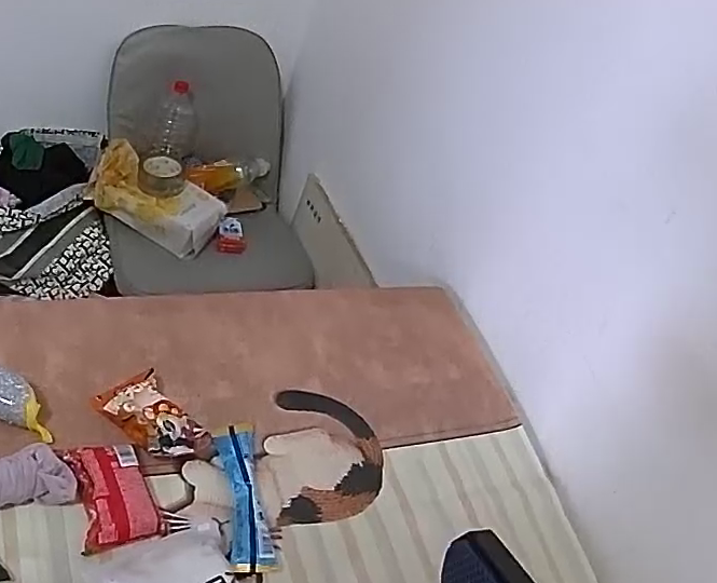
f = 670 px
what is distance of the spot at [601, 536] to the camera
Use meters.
0.709 m
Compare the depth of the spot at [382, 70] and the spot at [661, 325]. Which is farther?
The spot at [382, 70]
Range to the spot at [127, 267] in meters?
1.206 m
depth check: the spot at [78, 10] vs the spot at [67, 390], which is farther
The spot at [78, 10]
